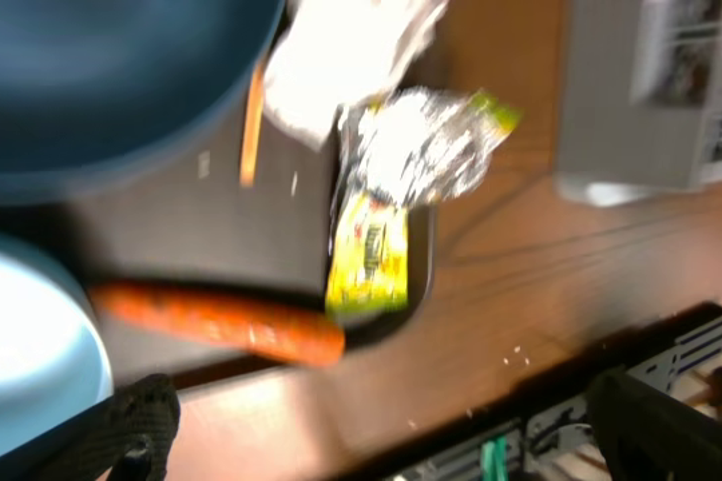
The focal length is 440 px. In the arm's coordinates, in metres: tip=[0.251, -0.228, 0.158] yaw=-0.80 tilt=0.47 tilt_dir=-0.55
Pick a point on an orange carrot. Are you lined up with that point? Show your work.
Orange carrot: pixel (284, 333)
Spot straight below the gripper: (248, 209)
Error right in the picture ≈ 0.008 m
Error up in the picture ≈ -0.062 m
Picture right, in the arm's axes = (cos(yaw), sin(yaw)) = (cos(-0.80), sin(-0.80)) = (0.697, -0.717)
Picture up, in the arm's axes = (-sin(yaw), cos(yaw)) = (0.717, 0.697)
Move = error right × picture right + error up × picture up = 0.008 × (0.697, -0.717) + (-0.062) × (0.717, 0.697) = (-0.039, -0.049) m
New position = tip + move = (0.251, -0.228) + (-0.039, -0.049) = (0.212, -0.277) m
Length of the move = √((-0.039)² + (-0.049)²) = 0.063 m
Lined up (within 0.02 m)? 0.063 ≥ 0.02, so no
